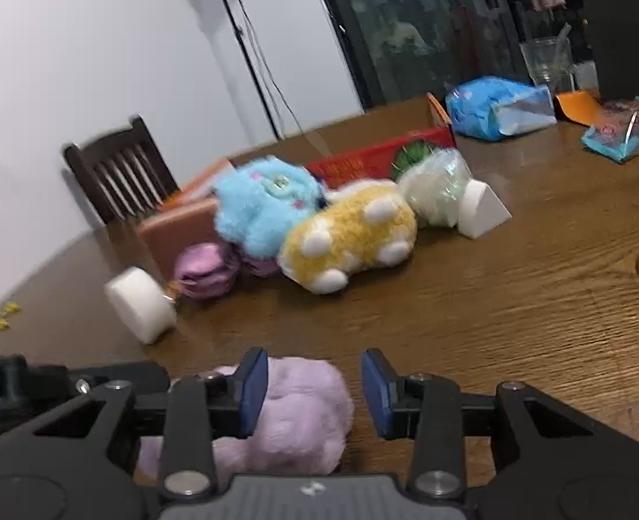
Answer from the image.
From this vantage point, how far off is the spot at 401,3? Tell me briefly.
Answer:
In camera coordinates, the spot at 401,3 has a depth of 1.766 meters.
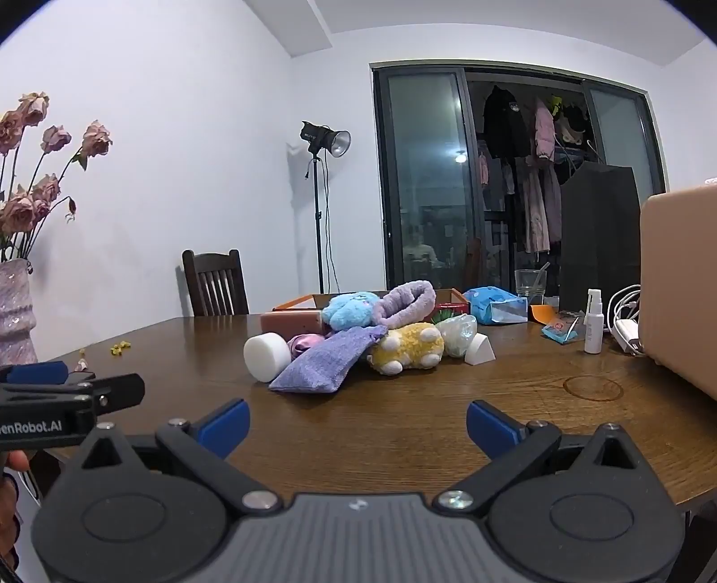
From this vantage point, how far off is the spot at 414,215? Tell me briefly.
Answer:
In camera coordinates, the spot at 414,215 has a depth of 2.163 meters.
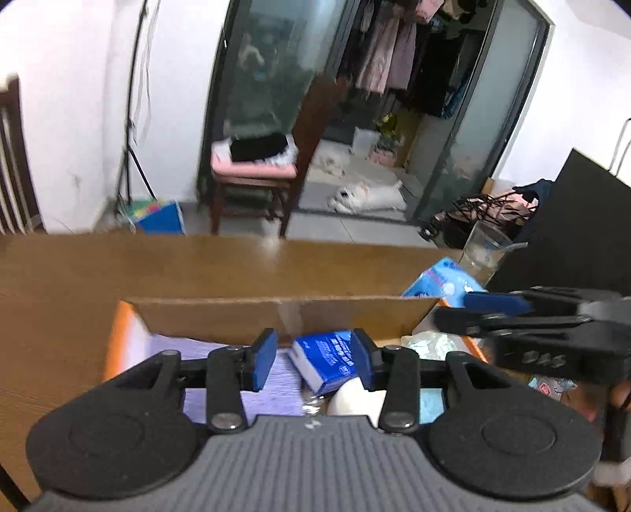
From this vantage point, how far off is the spot at 272,494? Tell me briefly.
Answer:
In camera coordinates, the spot at 272,494 has a depth of 0.040 meters.
